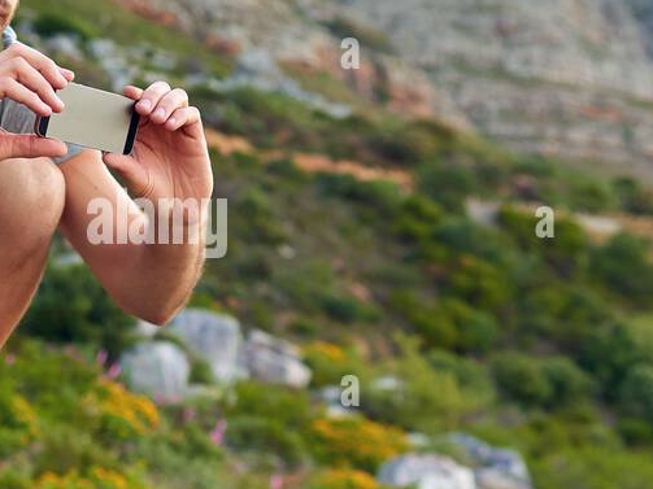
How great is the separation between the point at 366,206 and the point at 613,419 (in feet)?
23.3

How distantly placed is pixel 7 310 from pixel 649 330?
18.9 m

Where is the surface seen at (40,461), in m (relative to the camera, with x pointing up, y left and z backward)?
(-1.16, 1.52, -5.62)

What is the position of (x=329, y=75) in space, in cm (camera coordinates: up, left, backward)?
(747, -1, -4919)

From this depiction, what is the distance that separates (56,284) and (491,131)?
4915cm

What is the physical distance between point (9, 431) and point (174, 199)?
150 inches

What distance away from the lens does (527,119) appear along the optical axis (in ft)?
191

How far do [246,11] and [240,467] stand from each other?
43146 mm

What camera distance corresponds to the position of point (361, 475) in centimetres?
756

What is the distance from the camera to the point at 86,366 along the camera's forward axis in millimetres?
7802

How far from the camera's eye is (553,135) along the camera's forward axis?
56.6 m

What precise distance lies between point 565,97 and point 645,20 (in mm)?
24413

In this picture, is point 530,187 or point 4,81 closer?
point 4,81

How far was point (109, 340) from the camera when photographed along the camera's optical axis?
881cm

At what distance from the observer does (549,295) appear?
19.7m

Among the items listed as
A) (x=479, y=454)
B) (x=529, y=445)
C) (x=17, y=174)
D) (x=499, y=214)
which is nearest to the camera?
(x=17, y=174)

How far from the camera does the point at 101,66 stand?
26652 millimetres

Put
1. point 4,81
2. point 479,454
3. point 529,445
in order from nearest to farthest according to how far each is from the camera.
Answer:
point 4,81 → point 479,454 → point 529,445

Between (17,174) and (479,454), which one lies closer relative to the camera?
(17,174)

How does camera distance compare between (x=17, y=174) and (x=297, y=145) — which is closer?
(x=17, y=174)

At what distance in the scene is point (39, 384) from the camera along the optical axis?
6928mm

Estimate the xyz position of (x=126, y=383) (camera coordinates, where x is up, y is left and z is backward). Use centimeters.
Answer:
(-107, 154, -824)

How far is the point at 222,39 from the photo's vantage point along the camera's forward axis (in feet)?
150
